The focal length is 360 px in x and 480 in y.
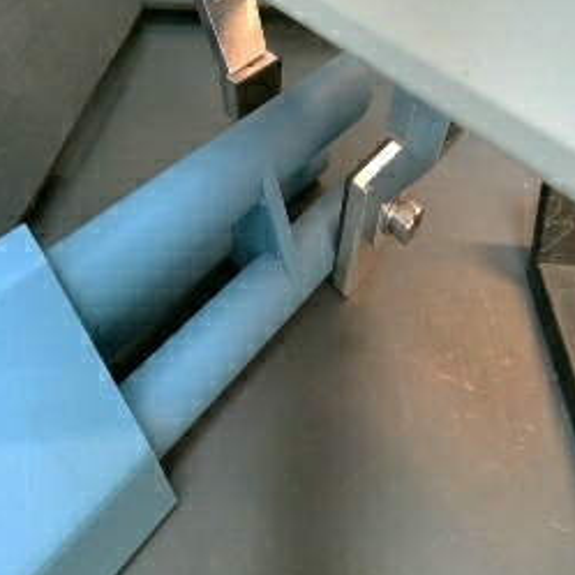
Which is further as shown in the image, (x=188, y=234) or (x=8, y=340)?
(x=188, y=234)

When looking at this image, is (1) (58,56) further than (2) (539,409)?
Yes

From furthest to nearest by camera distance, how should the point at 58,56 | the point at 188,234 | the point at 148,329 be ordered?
the point at 58,56 > the point at 148,329 > the point at 188,234

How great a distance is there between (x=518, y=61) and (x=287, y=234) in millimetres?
76

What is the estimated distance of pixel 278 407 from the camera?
11.6 centimetres

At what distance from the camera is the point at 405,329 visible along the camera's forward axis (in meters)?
0.130

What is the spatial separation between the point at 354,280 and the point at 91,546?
99 millimetres

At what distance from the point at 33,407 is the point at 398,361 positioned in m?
0.104

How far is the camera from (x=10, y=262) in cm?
7.8

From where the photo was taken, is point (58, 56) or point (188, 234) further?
point (58, 56)

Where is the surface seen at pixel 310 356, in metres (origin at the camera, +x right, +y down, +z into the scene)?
(0.008, 0.018, 0.124)

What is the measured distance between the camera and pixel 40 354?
0.254ft

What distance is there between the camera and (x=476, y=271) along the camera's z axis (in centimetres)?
14.3

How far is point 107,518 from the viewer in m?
0.082

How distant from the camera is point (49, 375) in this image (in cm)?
7.8

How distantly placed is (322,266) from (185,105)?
11.4cm

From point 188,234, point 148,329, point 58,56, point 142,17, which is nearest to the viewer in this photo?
point 188,234

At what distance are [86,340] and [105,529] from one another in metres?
0.034

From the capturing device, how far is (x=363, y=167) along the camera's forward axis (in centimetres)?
11.9

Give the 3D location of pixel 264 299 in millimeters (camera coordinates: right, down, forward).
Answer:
(-8, 3, 121)

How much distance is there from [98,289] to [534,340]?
14.0 centimetres

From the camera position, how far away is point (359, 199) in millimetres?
117

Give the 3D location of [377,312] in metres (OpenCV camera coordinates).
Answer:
(0.033, 0.007, 0.133)
